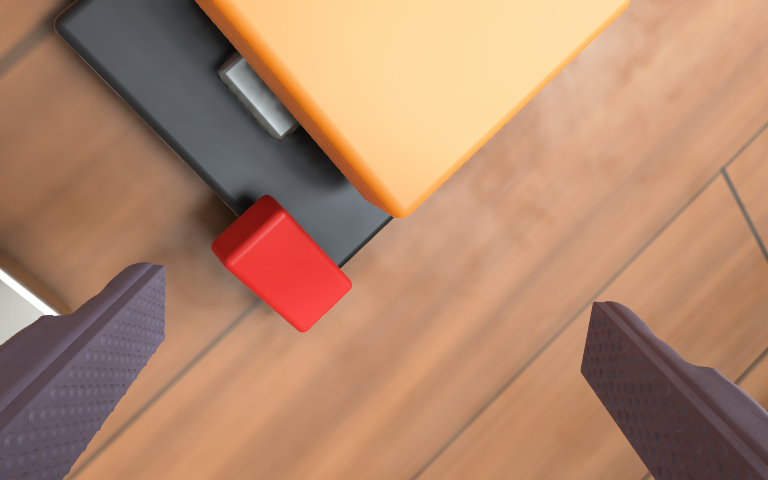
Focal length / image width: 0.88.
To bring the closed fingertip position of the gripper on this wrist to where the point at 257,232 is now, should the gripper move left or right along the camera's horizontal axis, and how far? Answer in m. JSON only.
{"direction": "left", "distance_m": 0.044}

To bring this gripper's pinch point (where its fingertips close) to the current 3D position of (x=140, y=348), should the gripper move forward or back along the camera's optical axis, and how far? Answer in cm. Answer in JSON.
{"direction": "back", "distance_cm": 2.7}

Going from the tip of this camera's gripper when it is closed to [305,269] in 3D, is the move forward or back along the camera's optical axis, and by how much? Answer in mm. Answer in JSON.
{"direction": "forward", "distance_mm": 53}

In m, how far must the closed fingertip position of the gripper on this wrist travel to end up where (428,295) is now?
0.117

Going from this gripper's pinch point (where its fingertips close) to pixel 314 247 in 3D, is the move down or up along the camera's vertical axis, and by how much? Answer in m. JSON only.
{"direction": "up", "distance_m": 0.021}

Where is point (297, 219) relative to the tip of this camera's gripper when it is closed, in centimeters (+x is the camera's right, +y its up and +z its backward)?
(-3.3, 3.3, -6.6)

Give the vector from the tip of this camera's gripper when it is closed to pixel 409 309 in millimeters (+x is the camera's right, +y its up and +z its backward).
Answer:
(14, -8, -113)

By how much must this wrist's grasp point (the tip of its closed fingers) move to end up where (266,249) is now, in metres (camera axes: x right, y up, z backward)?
(-0.041, 0.021, -0.038)

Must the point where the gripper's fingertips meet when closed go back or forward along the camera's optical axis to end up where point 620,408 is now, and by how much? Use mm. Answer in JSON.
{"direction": "back", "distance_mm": 27}

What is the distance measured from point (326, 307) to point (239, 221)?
53mm

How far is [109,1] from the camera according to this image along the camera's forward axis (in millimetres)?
228

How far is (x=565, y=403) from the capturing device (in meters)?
0.372

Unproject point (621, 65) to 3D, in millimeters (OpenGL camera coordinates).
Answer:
(115, 84, -327)

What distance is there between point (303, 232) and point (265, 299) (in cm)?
3.0

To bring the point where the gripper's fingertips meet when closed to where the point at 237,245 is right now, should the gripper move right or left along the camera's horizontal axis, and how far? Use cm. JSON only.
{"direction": "left", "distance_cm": 5.1}

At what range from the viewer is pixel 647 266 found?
36.8 centimetres

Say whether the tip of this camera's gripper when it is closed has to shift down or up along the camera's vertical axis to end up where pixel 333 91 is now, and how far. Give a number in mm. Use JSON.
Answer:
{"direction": "up", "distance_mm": 71}

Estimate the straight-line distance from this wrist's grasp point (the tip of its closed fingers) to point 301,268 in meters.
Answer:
0.062

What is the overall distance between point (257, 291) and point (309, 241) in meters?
0.027

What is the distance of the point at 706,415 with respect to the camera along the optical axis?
140 millimetres
